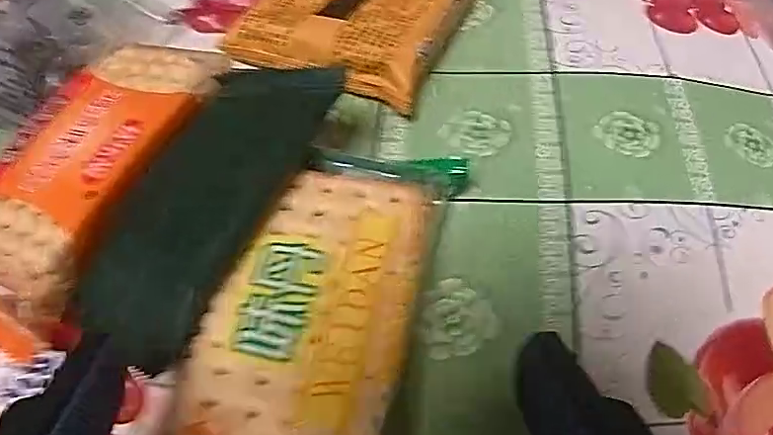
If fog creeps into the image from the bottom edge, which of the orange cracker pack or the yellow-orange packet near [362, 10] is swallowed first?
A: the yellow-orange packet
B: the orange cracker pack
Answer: B
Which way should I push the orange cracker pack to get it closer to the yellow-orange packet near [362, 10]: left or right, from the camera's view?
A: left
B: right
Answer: B
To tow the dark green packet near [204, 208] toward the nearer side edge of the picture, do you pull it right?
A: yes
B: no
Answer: B
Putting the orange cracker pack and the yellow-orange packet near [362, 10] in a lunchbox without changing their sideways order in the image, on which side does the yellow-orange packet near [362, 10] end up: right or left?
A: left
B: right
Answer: B
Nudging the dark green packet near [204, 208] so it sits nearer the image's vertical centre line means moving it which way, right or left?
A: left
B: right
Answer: B
